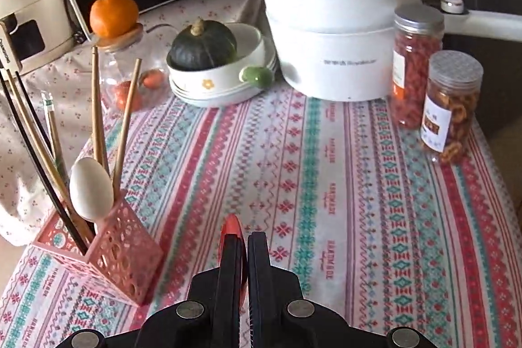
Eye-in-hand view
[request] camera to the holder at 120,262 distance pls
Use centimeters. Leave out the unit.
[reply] 27
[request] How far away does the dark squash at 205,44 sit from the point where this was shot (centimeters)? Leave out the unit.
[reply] 46
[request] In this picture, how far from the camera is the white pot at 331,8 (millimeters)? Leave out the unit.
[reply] 340
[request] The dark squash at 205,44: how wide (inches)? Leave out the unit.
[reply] 4
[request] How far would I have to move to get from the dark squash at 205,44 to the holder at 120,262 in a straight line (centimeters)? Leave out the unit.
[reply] 32
